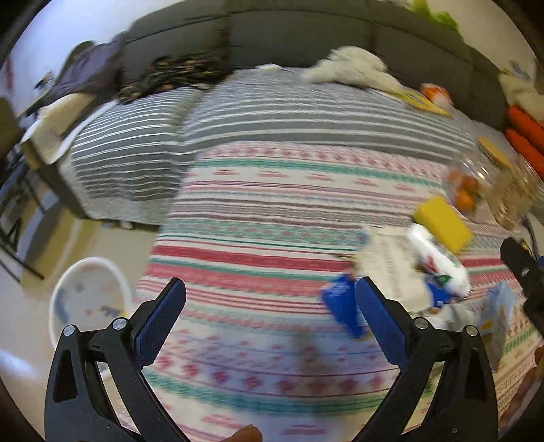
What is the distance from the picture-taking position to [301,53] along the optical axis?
590 millimetres

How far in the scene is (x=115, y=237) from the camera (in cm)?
63.0

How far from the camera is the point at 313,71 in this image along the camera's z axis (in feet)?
1.52

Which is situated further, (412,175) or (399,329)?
(412,175)

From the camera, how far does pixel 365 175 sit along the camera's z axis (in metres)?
0.30

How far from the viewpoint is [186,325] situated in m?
0.18

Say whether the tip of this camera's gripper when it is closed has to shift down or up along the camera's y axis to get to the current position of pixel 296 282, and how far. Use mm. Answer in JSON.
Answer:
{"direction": "down", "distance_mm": 27}

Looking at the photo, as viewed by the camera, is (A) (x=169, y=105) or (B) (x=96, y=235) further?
(B) (x=96, y=235)

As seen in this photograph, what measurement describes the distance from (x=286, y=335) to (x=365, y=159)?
29.4cm

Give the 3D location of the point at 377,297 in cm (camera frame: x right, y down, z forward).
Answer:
(5.0, 3.6, 8.7)

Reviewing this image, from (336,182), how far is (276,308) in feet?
0.65

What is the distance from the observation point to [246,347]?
16.6 cm

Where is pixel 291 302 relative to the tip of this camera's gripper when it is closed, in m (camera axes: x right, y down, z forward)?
(0.020, 0.044, 0.063)

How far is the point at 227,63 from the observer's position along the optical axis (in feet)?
2.09

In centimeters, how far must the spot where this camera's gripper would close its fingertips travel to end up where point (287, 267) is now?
8.9

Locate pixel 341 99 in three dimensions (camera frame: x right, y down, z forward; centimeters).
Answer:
(14.6, -25.7, 36.8)

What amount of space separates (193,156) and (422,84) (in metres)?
0.93

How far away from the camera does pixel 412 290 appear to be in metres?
0.14

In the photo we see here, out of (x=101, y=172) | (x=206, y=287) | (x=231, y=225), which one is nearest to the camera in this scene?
(x=206, y=287)

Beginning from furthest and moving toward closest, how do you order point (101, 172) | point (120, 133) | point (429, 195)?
point (101, 172) > point (120, 133) > point (429, 195)

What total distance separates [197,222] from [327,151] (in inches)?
9.29

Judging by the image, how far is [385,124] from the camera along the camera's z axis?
33.3 centimetres

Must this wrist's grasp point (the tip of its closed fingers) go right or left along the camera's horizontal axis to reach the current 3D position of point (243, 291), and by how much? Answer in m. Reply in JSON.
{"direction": "left", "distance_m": 0.028}

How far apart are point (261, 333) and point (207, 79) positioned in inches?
27.85

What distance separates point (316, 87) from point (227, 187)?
0.35 meters

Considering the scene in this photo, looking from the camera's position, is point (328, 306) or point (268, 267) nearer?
point (328, 306)

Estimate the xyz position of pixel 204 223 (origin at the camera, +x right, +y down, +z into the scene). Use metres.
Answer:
(-0.085, 0.001, 0.255)
